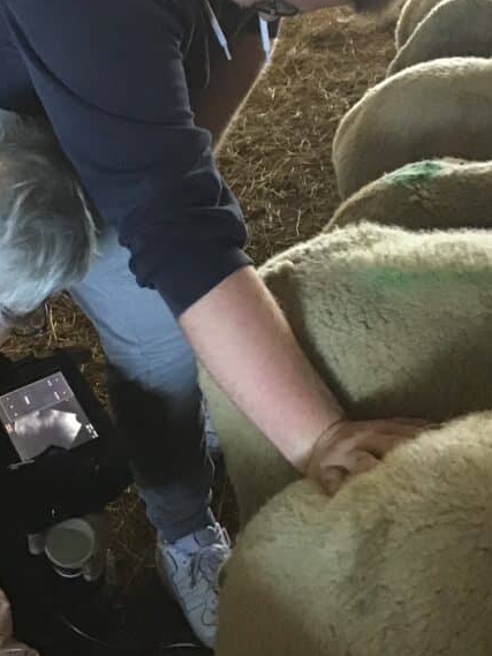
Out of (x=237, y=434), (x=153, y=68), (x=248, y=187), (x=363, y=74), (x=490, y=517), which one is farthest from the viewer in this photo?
(x=363, y=74)

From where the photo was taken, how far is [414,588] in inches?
35.1

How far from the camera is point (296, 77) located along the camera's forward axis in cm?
408

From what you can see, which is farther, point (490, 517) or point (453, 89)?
point (453, 89)

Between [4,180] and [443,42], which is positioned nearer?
[4,180]

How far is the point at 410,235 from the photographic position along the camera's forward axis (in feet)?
4.29

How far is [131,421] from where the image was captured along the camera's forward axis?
6.08 ft

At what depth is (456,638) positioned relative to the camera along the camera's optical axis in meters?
0.85

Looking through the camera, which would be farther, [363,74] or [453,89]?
[363,74]

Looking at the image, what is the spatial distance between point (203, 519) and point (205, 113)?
0.79 meters

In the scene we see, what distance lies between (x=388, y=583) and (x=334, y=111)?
10.1 feet

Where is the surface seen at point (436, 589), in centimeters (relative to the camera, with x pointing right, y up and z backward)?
(16, -23, -88)

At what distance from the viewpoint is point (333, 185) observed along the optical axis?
3263 millimetres

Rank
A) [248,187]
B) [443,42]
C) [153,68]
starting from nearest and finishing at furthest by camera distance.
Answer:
1. [153,68]
2. [443,42]
3. [248,187]

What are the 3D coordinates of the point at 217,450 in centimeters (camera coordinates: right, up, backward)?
(-7, -28, -233)

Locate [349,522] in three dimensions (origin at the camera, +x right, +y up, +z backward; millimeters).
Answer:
(100, -188, -972)

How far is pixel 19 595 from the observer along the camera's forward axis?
5.68 feet

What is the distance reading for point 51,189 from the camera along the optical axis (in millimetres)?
1268

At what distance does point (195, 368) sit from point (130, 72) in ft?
2.54

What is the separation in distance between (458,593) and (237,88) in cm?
116

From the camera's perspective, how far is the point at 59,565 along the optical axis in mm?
1776

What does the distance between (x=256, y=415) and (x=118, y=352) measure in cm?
66

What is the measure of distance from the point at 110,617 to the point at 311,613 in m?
1.10
